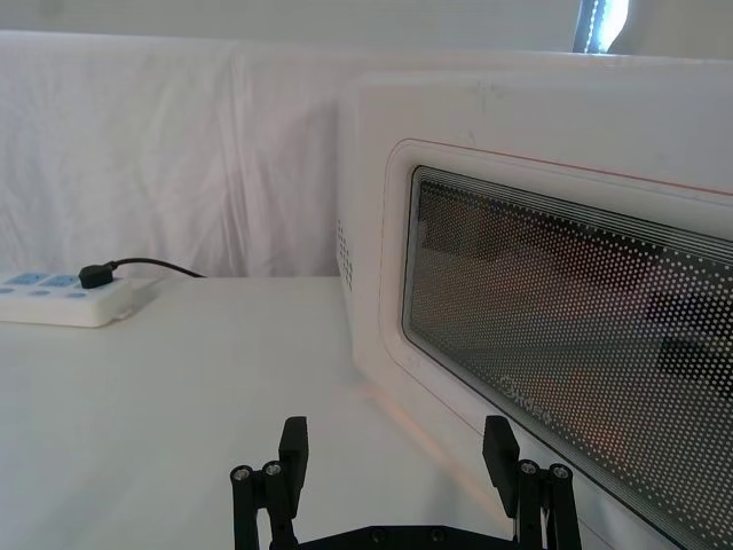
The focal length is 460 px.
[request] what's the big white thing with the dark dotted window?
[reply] it looks like a microwave oven.
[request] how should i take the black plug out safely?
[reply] hold the plug body itself with dry hands and pull it straight out, rather than yanking the cord.
[request] I need to know if the surface at <417, 177> is closer than 40 centimeters to the camera.
[reply] yes
[request] Find the distance between the door at <550, 287> and the surface at <408, 224>. Roughly is fine.
[reply] 11 centimeters
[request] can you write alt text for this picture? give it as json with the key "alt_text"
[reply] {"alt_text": "a black two-fingered gripper in front of a white microwave on a white table, with a power strip off to the left"}
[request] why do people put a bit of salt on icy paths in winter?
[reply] salt lowers the freezing point of water, so it helps the ice melt and makes the path less slippery.
[request] For the door at <550, 287> and the surface at <113, 75>, which is farther from the camera?
[reply] the surface at <113, 75>
